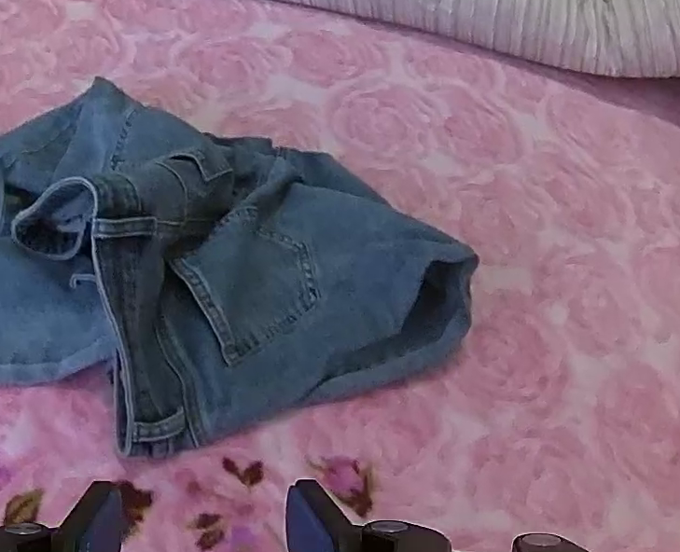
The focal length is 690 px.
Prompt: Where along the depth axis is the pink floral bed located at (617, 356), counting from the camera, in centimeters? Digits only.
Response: 59.0

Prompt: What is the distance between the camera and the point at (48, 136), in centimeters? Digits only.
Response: 62.9

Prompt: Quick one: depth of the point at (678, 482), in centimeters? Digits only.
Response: 50.7

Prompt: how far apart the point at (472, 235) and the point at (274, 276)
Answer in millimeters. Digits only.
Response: 213

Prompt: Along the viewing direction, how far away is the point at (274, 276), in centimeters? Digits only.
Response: 56.2

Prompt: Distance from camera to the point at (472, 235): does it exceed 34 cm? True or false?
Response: True.

